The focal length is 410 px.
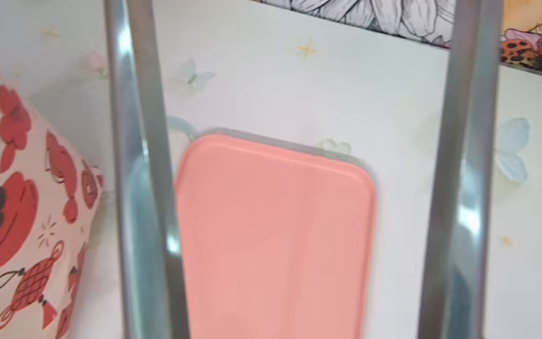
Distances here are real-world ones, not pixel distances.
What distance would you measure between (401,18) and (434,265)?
1.610 feet

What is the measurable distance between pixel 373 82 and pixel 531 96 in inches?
8.22

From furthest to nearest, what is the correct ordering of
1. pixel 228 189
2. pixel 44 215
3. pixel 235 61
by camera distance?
1. pixel 235 61
2. pixel 228 189
3. pixel 44 215

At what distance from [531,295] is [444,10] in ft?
1.03

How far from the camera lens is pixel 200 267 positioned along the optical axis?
1.399 ft

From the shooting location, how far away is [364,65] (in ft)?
1.69

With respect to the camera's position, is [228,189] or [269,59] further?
[269,59]

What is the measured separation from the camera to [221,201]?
44.8cm

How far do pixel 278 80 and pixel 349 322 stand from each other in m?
0.26

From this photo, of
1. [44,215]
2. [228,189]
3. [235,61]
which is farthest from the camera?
[235,61]

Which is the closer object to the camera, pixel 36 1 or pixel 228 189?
pixel 228 189

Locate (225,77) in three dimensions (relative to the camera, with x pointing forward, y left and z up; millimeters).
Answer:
(508, 54, 108)

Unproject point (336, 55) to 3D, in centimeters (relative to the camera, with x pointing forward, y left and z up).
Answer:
(51.7, -8.7, 13.9)

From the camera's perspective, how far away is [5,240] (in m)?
0.28

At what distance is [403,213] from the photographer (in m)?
0.46

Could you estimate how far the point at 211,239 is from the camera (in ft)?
1.43

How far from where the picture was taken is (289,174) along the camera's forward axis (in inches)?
18.09

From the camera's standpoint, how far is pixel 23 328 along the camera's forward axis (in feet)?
1.10

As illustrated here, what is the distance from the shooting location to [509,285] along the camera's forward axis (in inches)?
17.23

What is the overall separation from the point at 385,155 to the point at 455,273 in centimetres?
41.9

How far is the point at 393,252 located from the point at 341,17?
288 millimetres

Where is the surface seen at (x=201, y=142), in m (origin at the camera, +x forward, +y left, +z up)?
(0.473, 0.076, 0.031)
